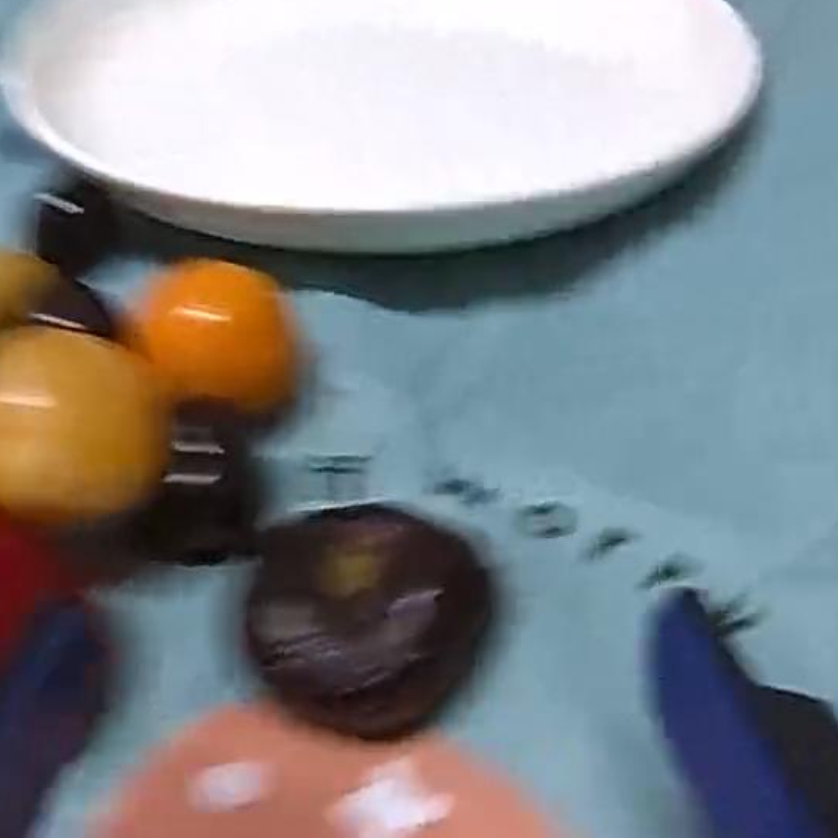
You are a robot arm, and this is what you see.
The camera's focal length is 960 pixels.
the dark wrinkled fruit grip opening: 43 mm
